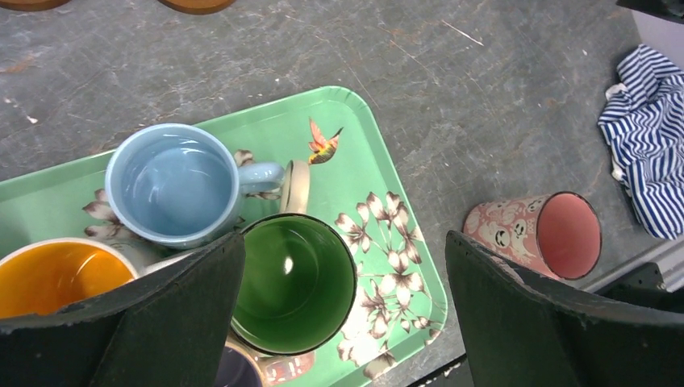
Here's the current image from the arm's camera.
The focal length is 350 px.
Suppose you drive the end effector forward by 20 cm. Would you still come up short of the pink cup at pixel [526, 222]? (Y/N)
N

Is the green cup at pixel [298, 288] less than 8 cm from the gripper's fingertips? (Y/N)
N

left or right of the gripper, the green tray at pixel [395, 322]?
right

How far ahead along the tool axis is the green tray at pixel [395, 322] from the TCP? No need to be exact.
approx. 6 cm

is the pink cup at pixel [526, 222] more right than the gripper fingers
(Y/N)
Y

